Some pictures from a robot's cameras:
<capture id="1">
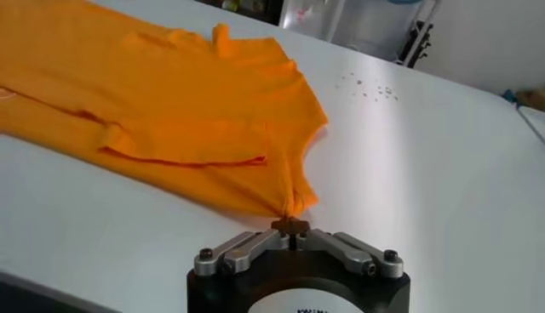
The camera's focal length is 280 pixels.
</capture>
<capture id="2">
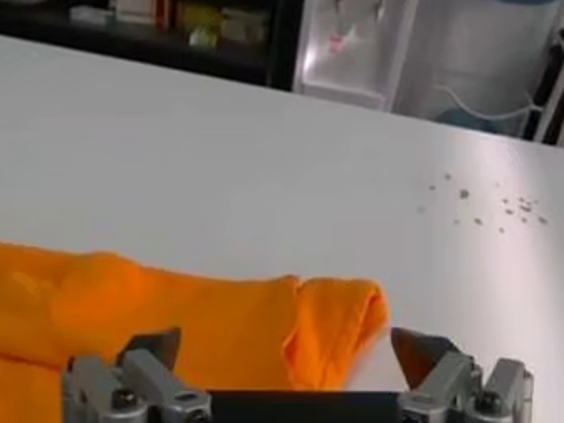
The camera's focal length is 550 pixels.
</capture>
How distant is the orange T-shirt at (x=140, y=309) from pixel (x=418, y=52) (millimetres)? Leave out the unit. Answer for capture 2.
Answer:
1616
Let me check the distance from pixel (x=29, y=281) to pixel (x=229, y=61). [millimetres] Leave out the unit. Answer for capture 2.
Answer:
1457
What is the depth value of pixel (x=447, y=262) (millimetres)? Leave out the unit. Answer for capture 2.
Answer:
427
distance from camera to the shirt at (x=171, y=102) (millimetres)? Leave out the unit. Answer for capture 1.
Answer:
338
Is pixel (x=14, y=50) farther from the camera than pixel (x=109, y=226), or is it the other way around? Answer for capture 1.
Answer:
pixel (x=14, y=50)
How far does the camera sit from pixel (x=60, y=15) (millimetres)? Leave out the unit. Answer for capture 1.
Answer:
433
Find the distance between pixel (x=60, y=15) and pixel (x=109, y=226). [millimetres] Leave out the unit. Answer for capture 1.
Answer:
408
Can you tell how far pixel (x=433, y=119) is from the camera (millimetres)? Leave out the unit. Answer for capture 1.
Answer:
462
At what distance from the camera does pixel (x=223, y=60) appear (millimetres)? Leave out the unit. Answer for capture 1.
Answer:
433
